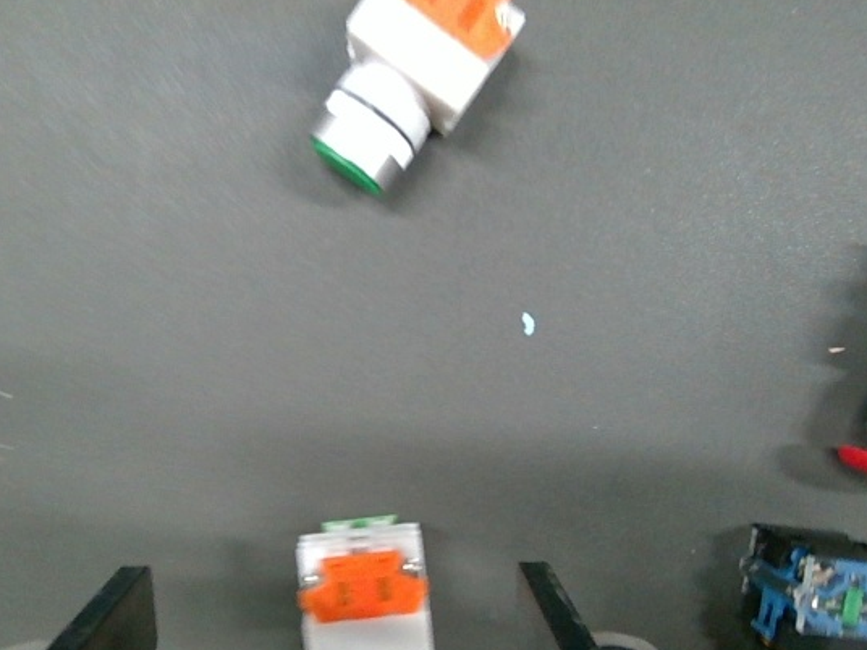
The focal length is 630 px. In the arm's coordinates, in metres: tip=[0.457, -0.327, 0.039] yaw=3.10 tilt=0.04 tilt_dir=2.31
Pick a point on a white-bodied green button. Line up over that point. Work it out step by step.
White-bodied green button: pixel (364, 629)
Spot straight below the gripper: (339, 577)
Offset right in the picture ≈ 0.008 m
Offset up in the picture ≈ -0.016 m
Picture right, in the arm's axes = (cos(yaw), sin(yaw)) = (cos(3.10), sin(3.10)) = (-0.999, 0.042)
Picture up, in the arm's axes = (-sin(yaw), cos(yaw)) = (-0.042, -0.999)
Move = offset right · picture right + offset up · picture up = 0.008 · (-0.999, 0.042) + (-0.016) · (-0.042, -0.999) = (-0.007, 0.016) m
New position = tip + move = (0.457, -0.327) + (-0.007, 0.016) = (0.450, -0.311) m
Length of the move = √((-0.007)² + 0.016²) = 0.017 m
Lined up to begin with (within 0.02 m)? 0.017 < 0.02, so yes
